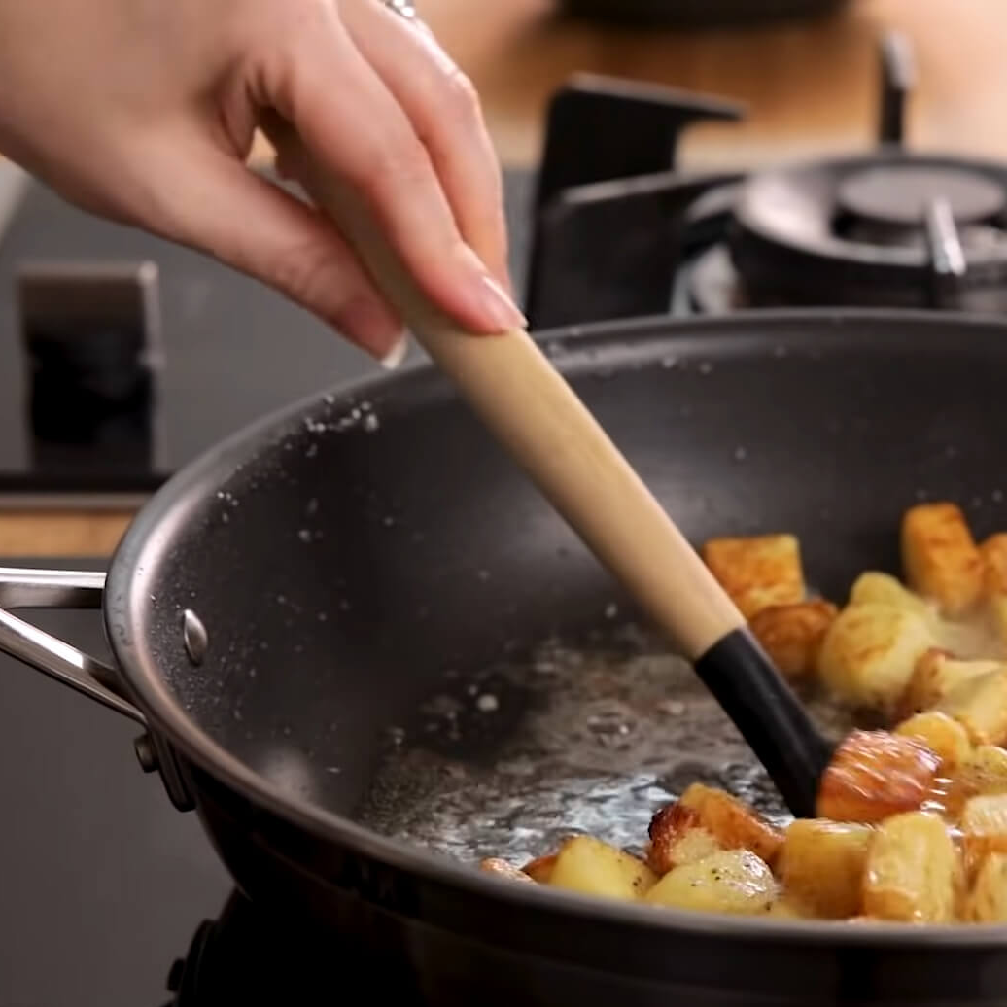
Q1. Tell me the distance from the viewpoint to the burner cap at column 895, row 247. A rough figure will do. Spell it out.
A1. eight hundred ninety-seven millimetres

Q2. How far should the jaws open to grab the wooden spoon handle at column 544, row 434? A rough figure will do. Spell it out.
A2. seventeen millimetres

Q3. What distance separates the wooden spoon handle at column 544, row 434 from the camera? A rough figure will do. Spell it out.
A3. six hundred forty-four millimetres

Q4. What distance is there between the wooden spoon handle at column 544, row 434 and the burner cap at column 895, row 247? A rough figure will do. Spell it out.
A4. two hundred seventy-one millimetres

